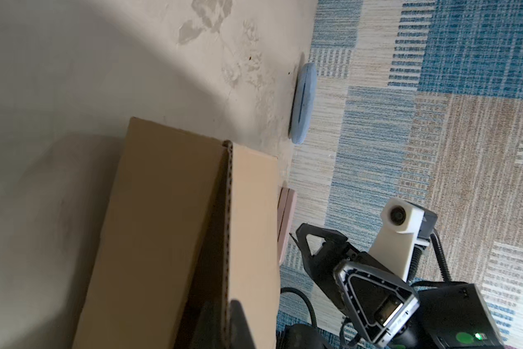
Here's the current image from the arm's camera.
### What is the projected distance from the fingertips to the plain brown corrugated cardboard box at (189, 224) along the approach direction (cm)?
About 2.8 centimetres.

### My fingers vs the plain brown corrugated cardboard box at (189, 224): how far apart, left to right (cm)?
Left by 1.2 centimetres.

